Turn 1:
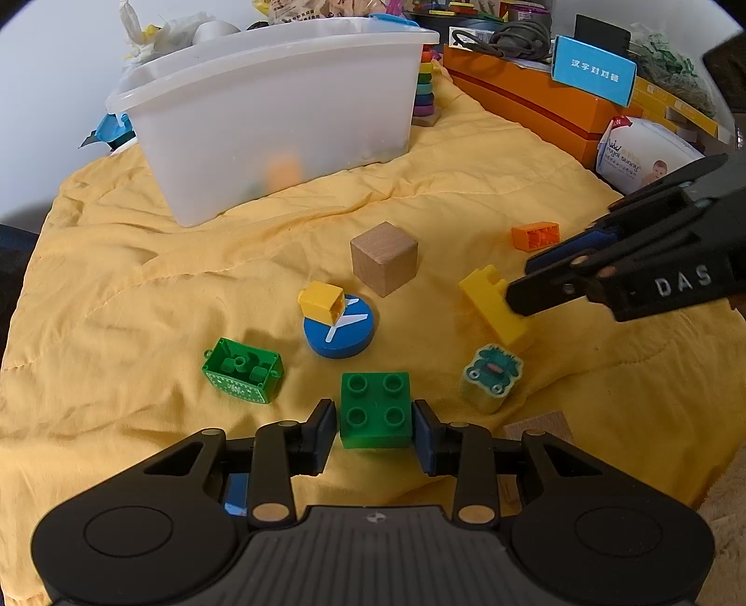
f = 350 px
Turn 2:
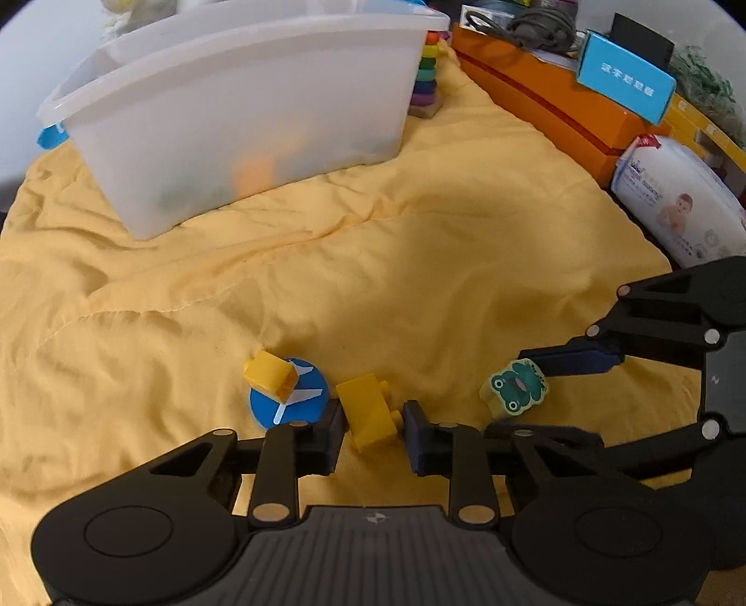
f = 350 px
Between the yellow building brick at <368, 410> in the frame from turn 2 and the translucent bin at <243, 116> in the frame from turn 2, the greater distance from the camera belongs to the translucent bin.
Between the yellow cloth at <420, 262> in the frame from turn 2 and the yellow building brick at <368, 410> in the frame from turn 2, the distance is 10 cm.
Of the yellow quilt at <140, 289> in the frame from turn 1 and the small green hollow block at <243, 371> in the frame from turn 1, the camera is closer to the small green hollow block.
